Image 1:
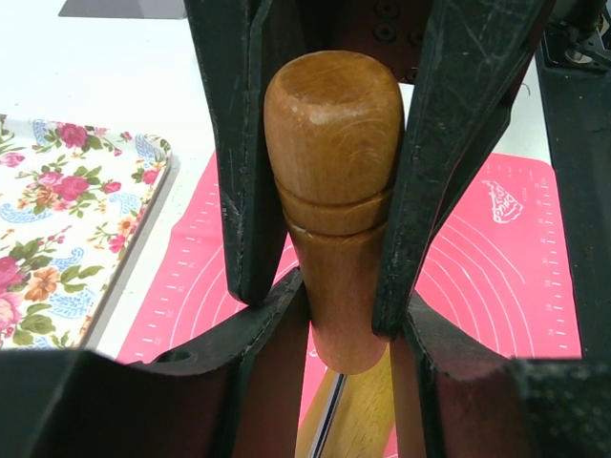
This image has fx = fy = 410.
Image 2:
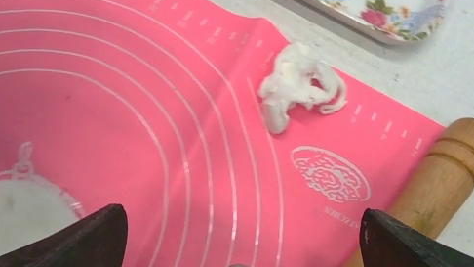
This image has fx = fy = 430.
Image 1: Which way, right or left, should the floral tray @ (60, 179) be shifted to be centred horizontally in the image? right
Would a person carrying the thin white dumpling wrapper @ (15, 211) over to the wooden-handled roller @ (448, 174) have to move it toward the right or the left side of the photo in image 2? right
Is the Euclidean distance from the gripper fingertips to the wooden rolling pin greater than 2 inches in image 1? yep
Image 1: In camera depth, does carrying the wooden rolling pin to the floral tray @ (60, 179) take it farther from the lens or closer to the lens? farther
